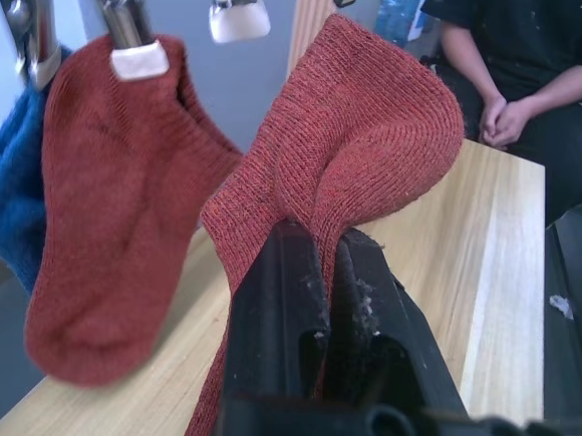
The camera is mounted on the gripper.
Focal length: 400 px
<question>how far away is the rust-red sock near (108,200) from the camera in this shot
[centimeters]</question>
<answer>That's 20.2 cm.</answer>
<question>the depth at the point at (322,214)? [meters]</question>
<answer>0.087 m or so.</answer>
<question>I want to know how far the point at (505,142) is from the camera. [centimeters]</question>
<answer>The point at (505,142) sits about 89.8 cm away.</answer>
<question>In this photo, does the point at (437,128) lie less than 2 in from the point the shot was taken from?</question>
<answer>No.</answer>
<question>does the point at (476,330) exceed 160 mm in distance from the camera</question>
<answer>Yes.</answer>
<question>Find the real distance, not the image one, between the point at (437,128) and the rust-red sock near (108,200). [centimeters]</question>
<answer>About 16.8 cm apart.</answer>
